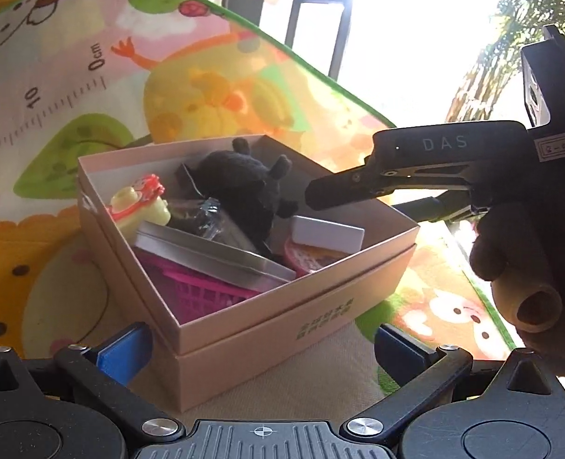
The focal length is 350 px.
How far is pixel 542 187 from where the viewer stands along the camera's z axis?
0.147 m

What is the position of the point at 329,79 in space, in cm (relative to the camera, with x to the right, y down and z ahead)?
(7.0, -21.9, 47.4)

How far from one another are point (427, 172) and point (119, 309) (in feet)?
0.667

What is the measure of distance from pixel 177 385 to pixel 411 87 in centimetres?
264.7

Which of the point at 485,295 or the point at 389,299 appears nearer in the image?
the point at 389,299

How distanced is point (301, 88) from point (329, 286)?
348 mm

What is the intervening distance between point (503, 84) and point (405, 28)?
1.056m

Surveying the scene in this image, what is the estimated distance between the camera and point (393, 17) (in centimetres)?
218.9

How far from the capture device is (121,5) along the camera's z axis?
39.4cm

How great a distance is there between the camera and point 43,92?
35.9 centimetres

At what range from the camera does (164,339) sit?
0.142 m

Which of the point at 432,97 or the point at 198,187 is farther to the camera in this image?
the point at 432,97

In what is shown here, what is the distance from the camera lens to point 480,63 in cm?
144.2

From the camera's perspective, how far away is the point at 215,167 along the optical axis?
0.270 metres

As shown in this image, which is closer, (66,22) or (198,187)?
(198,187)

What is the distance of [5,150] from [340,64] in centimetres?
270.1

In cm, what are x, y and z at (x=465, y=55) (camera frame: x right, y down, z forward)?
(107.8, -101.2, 164.6)

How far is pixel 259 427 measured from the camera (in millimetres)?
60

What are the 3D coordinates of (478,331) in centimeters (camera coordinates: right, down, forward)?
(17.6, 8.8, 26.5)

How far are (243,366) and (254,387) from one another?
24 mm

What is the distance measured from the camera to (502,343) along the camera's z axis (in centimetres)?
25.6

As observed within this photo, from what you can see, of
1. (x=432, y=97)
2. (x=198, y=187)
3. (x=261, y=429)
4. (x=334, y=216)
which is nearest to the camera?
(x=261, y=429)

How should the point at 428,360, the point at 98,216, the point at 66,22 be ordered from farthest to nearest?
the point at 66,22, the point at 98,216, the point at 428,360
